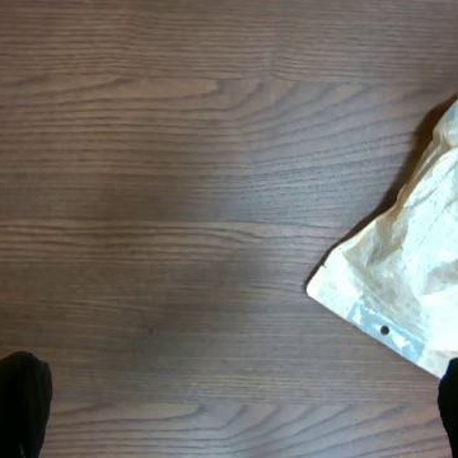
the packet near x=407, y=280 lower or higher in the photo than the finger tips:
higher
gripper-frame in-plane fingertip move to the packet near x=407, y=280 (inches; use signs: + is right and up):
5, -4
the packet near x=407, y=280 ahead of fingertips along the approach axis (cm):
21
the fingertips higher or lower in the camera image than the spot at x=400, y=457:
higher
